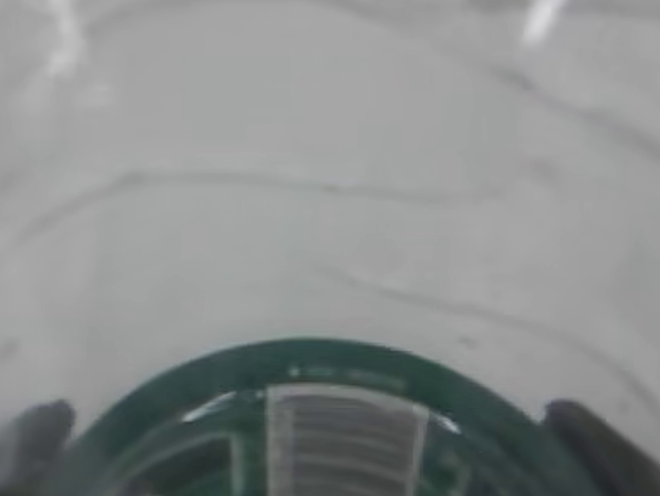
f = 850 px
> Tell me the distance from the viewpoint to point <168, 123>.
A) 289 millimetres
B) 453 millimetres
A) 289 millimetres
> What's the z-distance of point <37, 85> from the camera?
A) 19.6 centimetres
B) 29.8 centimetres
B) 29.8 centimetres
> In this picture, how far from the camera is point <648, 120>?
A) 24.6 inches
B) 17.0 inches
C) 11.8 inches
C) 11.8 inches
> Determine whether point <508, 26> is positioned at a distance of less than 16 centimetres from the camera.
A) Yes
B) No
B) No
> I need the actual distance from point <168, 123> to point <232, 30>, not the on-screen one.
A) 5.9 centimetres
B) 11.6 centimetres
A) 5.9 centimetres
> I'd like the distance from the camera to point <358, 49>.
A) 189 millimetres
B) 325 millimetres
B) 325 millimetres
